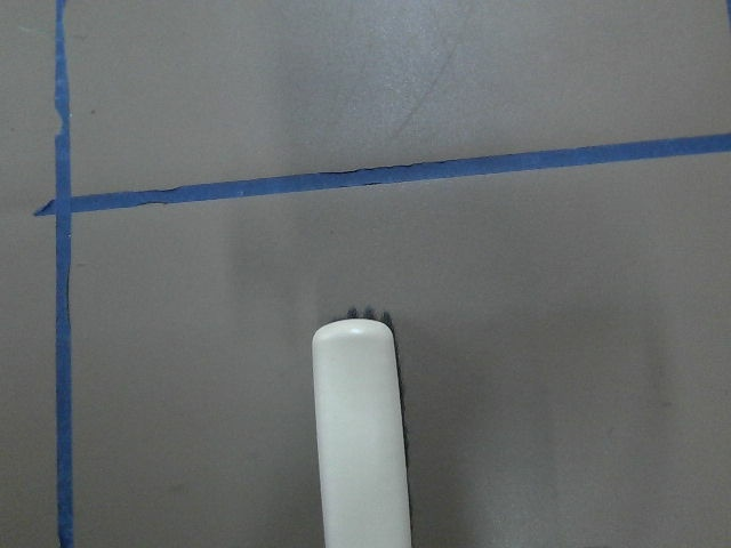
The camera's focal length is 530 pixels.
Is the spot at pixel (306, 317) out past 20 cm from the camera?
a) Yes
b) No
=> a) Yes
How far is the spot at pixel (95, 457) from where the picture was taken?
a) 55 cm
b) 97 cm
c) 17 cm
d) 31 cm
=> d) 31 cm
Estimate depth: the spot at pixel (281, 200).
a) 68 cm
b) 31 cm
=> b) 31 cm
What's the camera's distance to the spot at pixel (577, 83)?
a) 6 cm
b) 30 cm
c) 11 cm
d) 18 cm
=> b) 30 cm
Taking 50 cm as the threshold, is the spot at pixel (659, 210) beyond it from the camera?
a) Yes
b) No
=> b) No
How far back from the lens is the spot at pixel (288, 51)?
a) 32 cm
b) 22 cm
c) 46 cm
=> a) 32 cm
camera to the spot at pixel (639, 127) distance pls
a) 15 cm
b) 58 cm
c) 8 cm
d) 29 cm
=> d) 29 cm
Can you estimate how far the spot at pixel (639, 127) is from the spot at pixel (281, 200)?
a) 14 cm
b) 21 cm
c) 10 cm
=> b) 21 cm
